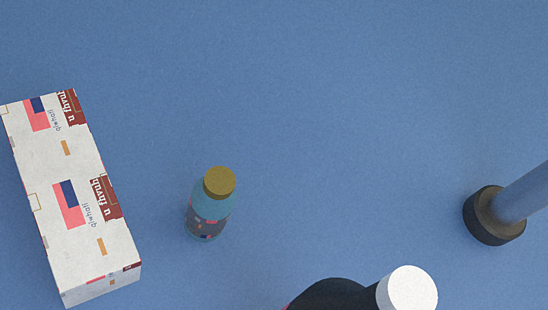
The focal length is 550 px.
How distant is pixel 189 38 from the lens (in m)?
0.723

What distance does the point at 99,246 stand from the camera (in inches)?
19.85

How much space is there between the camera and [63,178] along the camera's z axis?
52.5 centimetres

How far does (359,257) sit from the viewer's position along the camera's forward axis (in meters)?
0.639

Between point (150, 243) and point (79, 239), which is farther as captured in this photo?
point (150, 243)

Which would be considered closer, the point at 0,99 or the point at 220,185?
the point at 220,185

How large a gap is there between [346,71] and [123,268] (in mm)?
416

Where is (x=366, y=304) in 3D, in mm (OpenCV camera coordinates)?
(55, 90, 330)

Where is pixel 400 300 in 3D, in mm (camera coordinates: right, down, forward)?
(70, 80, 301)

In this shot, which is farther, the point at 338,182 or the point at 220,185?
the point at 338,182

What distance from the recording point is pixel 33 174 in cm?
52.0

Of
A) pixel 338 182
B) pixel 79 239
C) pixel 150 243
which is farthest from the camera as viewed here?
pixel 338 182

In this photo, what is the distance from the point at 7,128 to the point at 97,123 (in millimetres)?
116

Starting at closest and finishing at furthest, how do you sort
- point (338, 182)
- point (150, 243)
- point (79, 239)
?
point (79, 239) < point (150, 243) < point (338, 182)

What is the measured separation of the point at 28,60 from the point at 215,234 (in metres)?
0.310

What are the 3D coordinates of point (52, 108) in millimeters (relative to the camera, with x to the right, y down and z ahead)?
(-224, -47, 555)

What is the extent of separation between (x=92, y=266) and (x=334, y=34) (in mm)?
473

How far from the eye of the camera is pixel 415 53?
0.809 meters

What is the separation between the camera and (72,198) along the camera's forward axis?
0.518 metres

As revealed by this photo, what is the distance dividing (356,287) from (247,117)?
1.156ft

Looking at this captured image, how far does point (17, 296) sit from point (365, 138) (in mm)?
443

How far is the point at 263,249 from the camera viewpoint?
2.016 ft

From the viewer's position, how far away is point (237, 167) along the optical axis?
653 mm
